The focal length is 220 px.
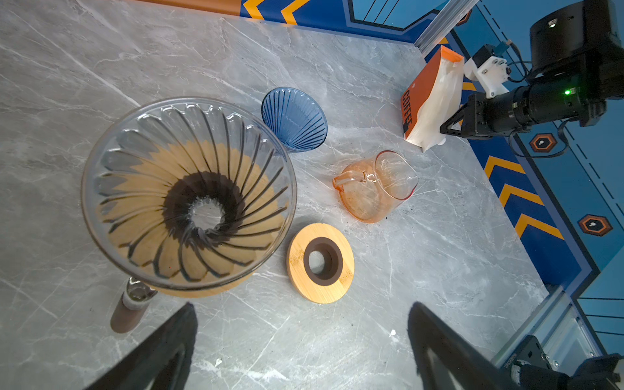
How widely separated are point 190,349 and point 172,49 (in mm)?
411

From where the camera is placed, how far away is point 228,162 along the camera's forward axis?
6.64 inches

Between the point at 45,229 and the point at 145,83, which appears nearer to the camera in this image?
the point at 45,229

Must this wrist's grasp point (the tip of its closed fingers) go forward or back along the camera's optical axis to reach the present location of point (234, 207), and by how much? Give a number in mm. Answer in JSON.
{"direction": "forward", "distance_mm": 88}

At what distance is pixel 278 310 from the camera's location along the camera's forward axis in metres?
0.283

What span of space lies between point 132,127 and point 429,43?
859 mm

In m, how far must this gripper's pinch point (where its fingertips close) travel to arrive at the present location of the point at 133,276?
0.079

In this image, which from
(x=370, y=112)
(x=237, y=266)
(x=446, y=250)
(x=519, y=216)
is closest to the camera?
(x=237, y=266)

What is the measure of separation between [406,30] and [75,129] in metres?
0.800

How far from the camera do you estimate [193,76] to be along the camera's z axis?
0.348 metres

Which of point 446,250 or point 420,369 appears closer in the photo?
point 420,369

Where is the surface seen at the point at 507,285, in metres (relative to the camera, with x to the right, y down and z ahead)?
(0.439, 0.191, 0.470)

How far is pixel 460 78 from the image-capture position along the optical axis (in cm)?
44.0

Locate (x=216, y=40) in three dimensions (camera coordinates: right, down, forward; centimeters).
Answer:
(-15.6, -25.1, 39.0)

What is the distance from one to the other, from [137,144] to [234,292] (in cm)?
20.2

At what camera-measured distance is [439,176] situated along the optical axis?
50.3cm

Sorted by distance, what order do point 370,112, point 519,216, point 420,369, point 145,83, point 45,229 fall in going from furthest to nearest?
point 519,216, point 370,112, point 145,83, point 45,229, point 420,369

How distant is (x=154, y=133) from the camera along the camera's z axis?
13.4cm

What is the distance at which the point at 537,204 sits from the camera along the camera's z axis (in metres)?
0.559

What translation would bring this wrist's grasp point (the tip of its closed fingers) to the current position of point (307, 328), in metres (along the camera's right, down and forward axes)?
(0.005, 0.120, 0.195)

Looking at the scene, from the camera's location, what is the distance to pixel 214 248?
0.477ft

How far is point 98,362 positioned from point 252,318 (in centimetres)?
14.5

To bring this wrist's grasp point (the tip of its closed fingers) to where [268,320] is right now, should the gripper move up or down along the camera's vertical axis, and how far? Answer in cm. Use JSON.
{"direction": "down", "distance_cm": 10.2}

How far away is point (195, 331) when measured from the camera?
0.302 feet

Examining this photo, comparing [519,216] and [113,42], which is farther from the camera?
[519,216]

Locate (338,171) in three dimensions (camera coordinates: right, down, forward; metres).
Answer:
(0.062, -0.033, 0.396)

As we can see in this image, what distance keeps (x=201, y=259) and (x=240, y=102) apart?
0.298 meters
